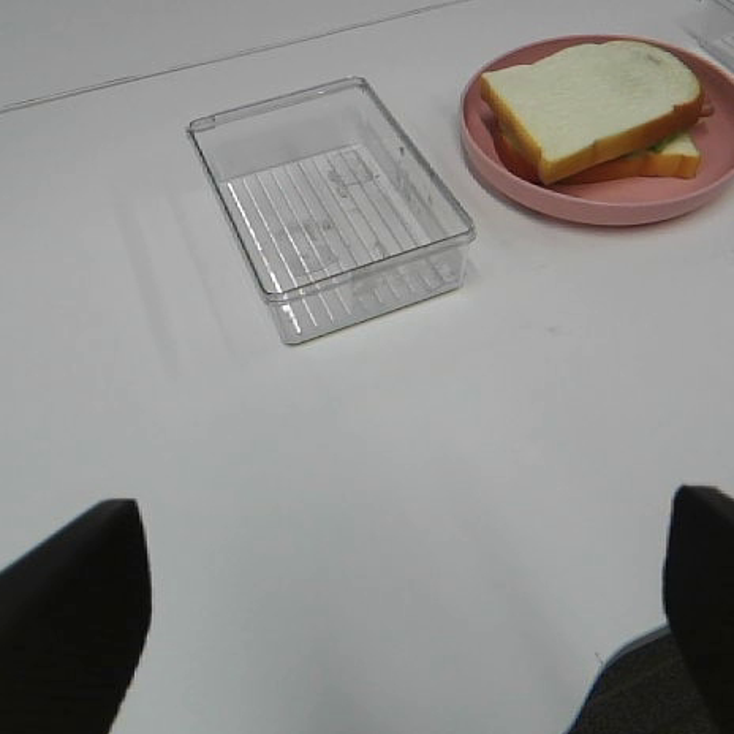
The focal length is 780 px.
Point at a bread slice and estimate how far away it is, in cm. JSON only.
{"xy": [592, 103], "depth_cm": 53.5}
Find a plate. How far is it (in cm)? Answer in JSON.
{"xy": [631, 201], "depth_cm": 53.8}
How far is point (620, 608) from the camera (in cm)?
35.8
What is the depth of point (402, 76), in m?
0.66
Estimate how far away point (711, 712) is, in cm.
10.8
